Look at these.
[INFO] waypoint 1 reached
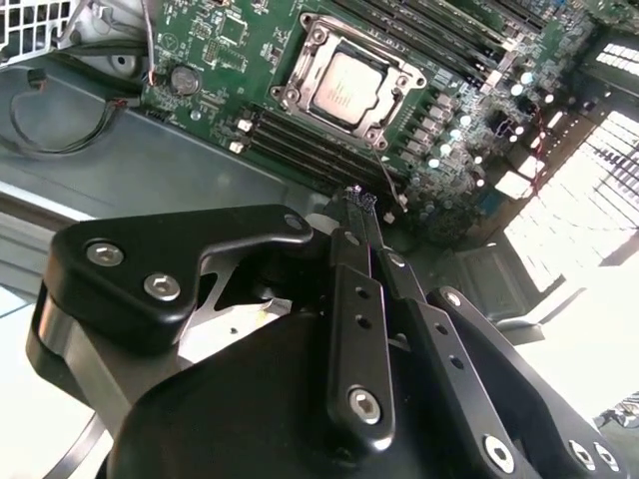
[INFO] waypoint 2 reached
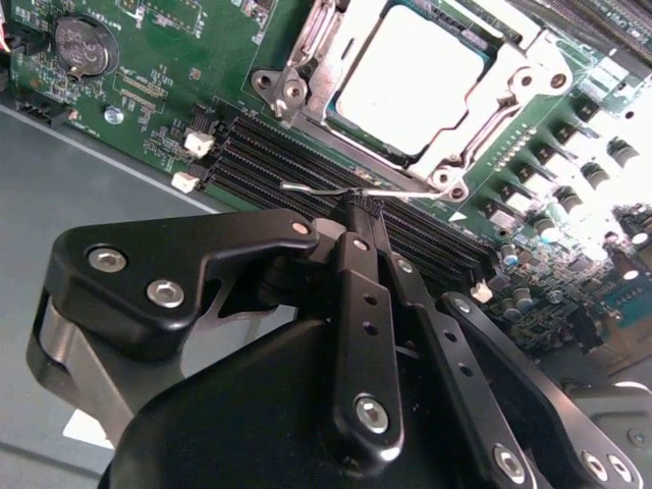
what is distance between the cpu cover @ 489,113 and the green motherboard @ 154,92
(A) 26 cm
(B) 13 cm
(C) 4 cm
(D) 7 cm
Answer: (B)
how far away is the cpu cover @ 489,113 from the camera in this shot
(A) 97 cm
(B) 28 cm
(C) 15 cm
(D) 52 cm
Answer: (C)
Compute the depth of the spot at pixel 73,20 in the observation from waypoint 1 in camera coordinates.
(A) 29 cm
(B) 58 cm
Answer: (A)
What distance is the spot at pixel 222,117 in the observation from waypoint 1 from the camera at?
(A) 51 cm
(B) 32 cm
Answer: (B)
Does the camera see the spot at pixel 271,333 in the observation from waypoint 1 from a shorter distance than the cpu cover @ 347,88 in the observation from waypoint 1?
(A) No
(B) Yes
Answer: (B)
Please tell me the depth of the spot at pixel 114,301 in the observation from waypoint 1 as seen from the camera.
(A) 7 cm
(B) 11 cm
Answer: (A)
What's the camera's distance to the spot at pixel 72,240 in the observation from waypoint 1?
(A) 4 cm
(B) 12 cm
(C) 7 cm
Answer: (C)
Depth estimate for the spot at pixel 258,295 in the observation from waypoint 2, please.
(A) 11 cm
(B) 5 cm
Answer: (A)
